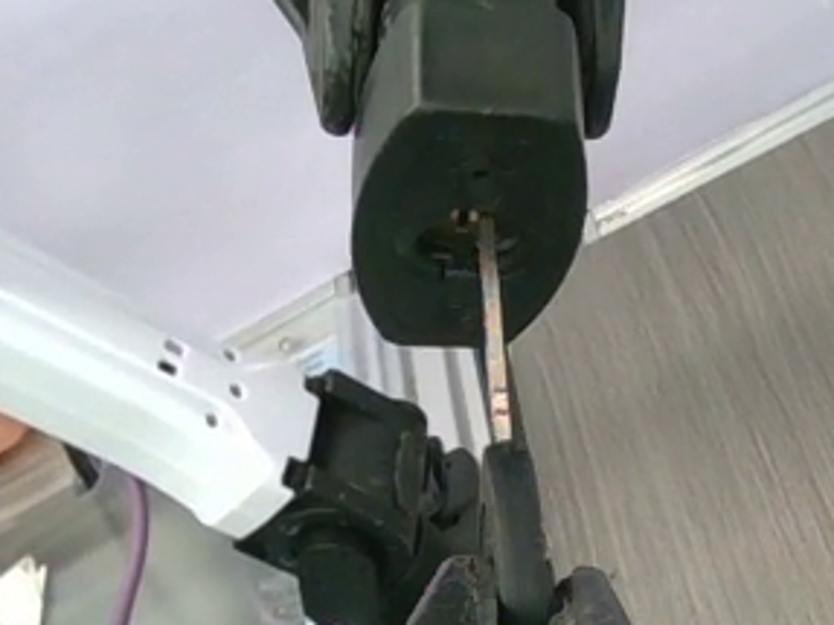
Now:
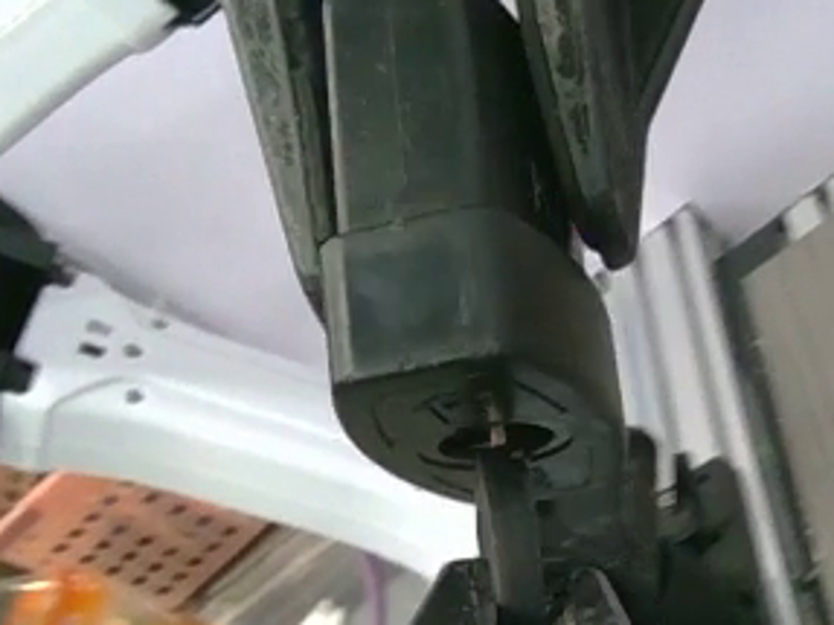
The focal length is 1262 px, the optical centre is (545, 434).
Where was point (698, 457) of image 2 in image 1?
[447, 444]
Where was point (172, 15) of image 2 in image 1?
out of view
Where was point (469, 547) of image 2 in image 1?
[246, 487]
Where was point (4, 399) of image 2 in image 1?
out of view
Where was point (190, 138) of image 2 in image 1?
out of view
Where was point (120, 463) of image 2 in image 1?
out of view
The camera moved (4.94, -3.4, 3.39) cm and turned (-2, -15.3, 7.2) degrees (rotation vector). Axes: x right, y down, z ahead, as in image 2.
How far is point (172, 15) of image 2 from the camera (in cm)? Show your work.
Same point in image 1: out of view, so can't triangulate
Depth by eye: about 30.4 cm
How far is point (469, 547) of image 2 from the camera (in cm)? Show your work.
Same point in image 1: (246, 487)
Lens distortion: small
Without the rotation = (246, 487) rotated by (2, 15.3, -7.2) degrees = (594, 457)
Disparity in x = 594 - 469 = 125 px
Pixels from centre = 594 - 545 = 49 px
Depth = (focal length * move right - pixels from centre * move ahead) / disparity = (1262 * 4.94 - 49 * 3.39) / 125 = (6234.28 - 166.11) / 125 = 6068.17 / 125 = 48.5 cm
